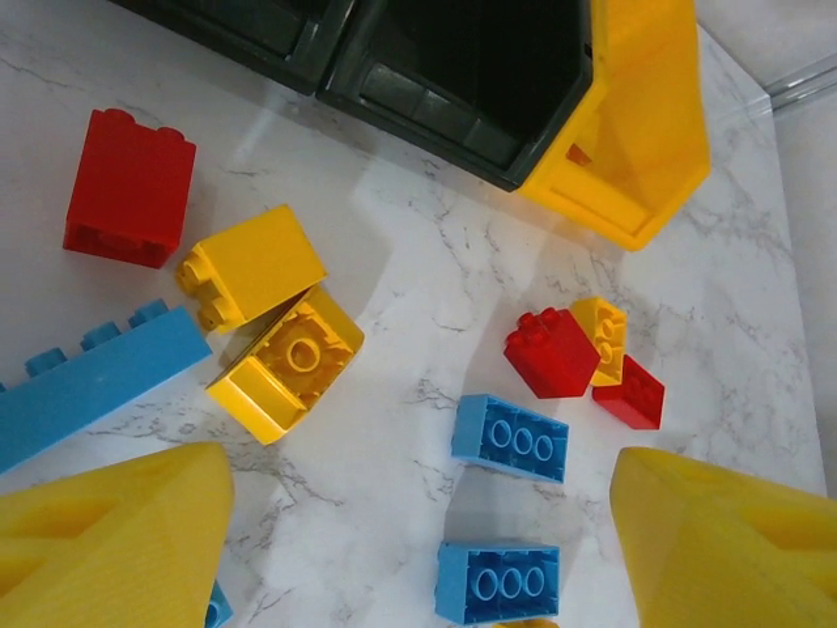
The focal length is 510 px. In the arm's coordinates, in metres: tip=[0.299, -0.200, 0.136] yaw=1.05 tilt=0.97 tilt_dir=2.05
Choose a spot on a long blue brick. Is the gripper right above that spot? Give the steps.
Long blue brick: pixel (68, 393)
Where the gripper would land: (216, 452)
Gap right in the image ~ -0.052 m
Gap up in the image ~ 0.017 m
Image right, in the arm's axes = (cos(yaw), sin(yaw)) = (cos(1.05), sin(1.05)) = (0.498, 0.867)
Image up, in the arm's axes = (-sin(yaw), cos(yaw)) = (-0.867, 0.498)
Move = gap right * image right + gap up * image up = -0.052 * (0.498, 0.867) + 0.017 * (-0.867, 0.498) = (-0.041, -0.037) m
New position = tip + move = (0.299, -0.200) + (-0.041, -0.037) = (0.258, -0.237) m
Distance to move = sqrt((-0.041)**2 + (-0.037)**2) = 0.055 m
Lined up (within 0.02 m)? 0.055 >= 0.02, so no
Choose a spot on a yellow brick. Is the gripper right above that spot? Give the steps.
Yellow brick: pixel (251, 267)
Where the gripper would land: (216, 452)
Gap right in the image ~ -0.004 m
Gap up in the image ~ 0.065 m
Image right, in the arm's axes = (cos(yaw), sin(yaw)) = (cos(1.05), sin(1.05)) = (0.498, 0.867)
Image up, in the arm's axes = (-sin(yaw), cos(yaw)) = (-0.867, 0.498)
Move = gap right * image right + gap up * image up = -0.004 * (0.498, 0.867) + 0.065 * (-0.867, 0.498) = (-0.058, 0.029) m
New position = tip + move = (0.299, -0.200) + (-0.058, 0.029) = (0.241, -0.171) m
Distance to move = sqrt((-0.058)**2 + 0.029**2) = 0.065 m
Lined up (within 0.02 m)? 0.065 >= 0.02, so no
